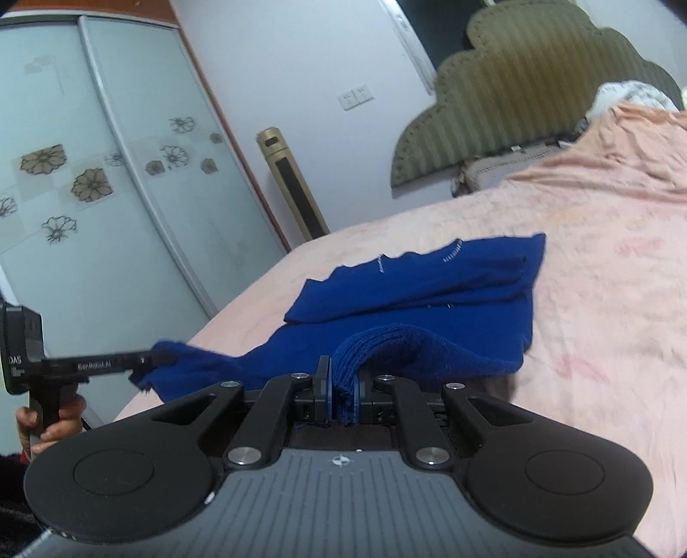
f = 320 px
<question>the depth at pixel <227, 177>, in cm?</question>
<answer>160.4</answer>
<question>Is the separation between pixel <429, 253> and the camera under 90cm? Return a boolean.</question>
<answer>true</answer>
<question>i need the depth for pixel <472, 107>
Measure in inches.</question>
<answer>51.1</answer>
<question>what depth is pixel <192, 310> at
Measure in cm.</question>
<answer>119.6</answer>
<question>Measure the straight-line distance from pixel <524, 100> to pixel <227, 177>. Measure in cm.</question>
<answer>161.1</answer>
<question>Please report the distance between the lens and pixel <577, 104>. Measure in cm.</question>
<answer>110.6</answer>
